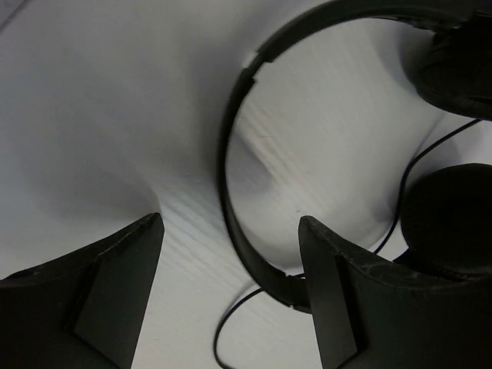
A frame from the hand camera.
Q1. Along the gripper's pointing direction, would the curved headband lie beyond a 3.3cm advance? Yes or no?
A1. Yes

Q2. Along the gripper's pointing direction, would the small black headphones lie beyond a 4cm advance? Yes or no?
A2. No

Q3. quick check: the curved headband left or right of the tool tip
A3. Right

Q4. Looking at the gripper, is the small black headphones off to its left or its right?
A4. Right

